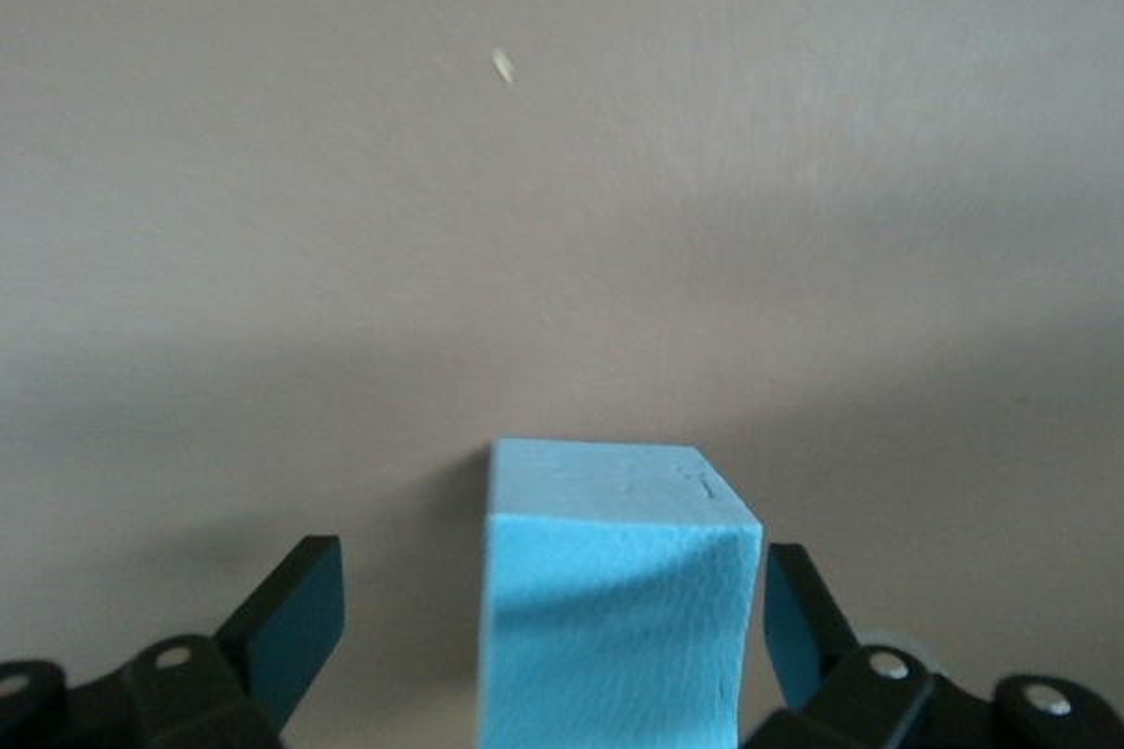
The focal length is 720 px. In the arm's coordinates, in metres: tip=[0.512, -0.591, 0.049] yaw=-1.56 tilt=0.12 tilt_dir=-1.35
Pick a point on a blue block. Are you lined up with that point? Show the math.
Blue block: at (621, 545)
Where the gripper would land: (555, 585)
Gap right in the picture ≈ 0.014 m
Gap up in the picture ≈ 0.012 m
Picture right, in the arm's axes = (cos(yaw), sin(yaw)) = (cos(-1.56), sin(-1.56)) = (0.011, -1.000)
Picture up, in the arm's axes = (-sin(yaw), cos(yaw)) = (1.000, 0.011)
Move = gap right * picture right + gap up * picture up = 0.014 * (0.011, -1.000) + 0.012 * (1.000, 0.011) = (0.012, -0.014) m
Target = tip + move = (0.512, -0.591) + (0.012, -0.014) = (0.524, -0.605) m
Length of the move = sqrt(0.012^2 + (-0.014)^2) = 0.018 m
Lined up (within 0.02 m)? 0.018 < 0.02, so yes
